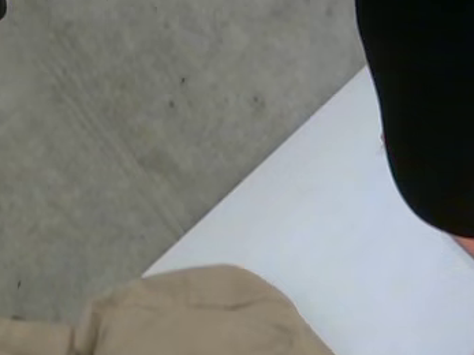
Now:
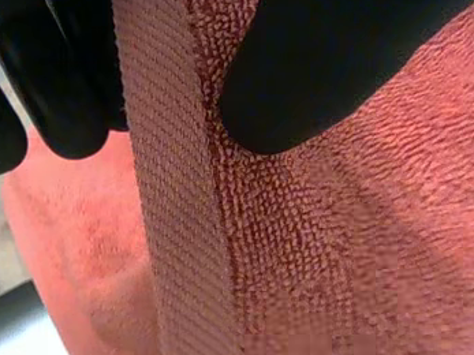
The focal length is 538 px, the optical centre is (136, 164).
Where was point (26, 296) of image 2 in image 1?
out of view
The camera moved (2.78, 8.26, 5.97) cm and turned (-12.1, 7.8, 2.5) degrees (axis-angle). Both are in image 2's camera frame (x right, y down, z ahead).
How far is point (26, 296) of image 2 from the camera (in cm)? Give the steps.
Match in image 1: out of view, so can't triangulate
Depth by eye ~ 30.6 cm
